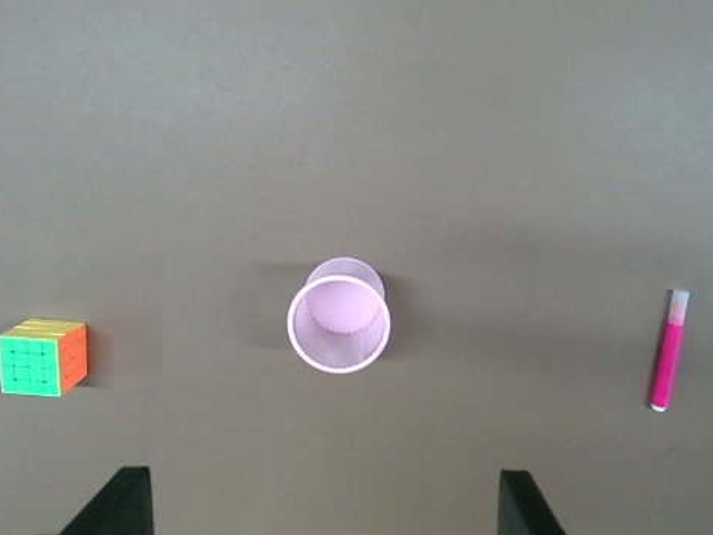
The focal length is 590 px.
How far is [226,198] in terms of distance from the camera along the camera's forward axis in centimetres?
59.8

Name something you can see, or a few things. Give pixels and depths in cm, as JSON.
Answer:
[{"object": "pink marker", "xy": [668, 351], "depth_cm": 60.9}, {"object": "pink cup", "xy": [340, 317], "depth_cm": 61.1}]

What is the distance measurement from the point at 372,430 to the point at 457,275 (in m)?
0.195

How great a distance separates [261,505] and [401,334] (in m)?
0.258

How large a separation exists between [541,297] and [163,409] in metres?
0.424

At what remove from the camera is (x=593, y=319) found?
0.612m

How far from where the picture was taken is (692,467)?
0.641m

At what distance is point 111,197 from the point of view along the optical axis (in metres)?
0.601

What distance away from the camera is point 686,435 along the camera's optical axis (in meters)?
0.634

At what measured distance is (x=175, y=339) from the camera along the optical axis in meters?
0.630

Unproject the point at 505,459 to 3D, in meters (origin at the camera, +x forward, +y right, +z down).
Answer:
(0.646, 0.165, 0.213)

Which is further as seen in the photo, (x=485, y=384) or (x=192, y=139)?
(x=485, y=384)

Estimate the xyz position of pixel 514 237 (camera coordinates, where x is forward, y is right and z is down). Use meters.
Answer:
(0.597, 0.160, -0.030)

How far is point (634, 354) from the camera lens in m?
0.618

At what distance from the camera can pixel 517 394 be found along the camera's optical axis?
63.0 centimetres

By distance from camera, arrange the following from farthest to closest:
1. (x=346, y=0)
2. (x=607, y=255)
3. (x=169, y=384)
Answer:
1. (x=169, y=384)
2. (x=607, y=255)
3. (x=346, y=0)

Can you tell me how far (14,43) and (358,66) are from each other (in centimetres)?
33.3

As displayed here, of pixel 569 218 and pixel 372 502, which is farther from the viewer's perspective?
pixel 372 502
